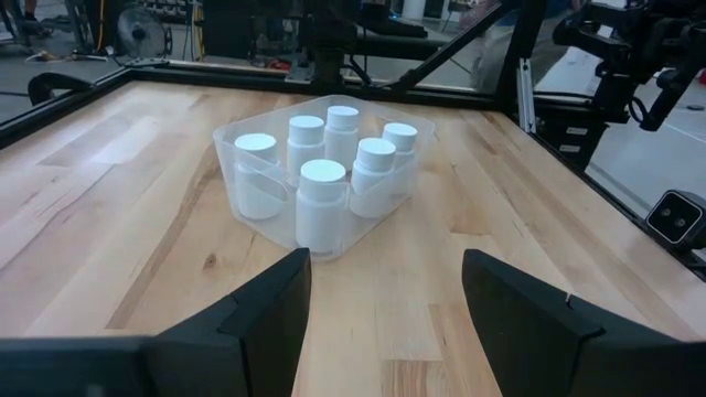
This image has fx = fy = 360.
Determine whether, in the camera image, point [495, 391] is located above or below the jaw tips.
In the camera image, point [495, 391] is below the jaw tips.
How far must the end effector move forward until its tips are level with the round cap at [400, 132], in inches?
About 10.1 inches along the axis.
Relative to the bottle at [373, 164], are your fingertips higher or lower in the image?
In the image, the fingertips appear lower than the bottle at [373, 164].
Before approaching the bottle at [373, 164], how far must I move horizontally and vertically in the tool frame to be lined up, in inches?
The alignment correction needed for the bottle at [373, 164] in the tool frame is 0.2 inches right and 1.0 inches down.
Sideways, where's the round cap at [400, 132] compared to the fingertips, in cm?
3.3 centimetres right to line up with the round cap at [400, 132].
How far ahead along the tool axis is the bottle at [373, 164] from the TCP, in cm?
23.0 centimetres more.
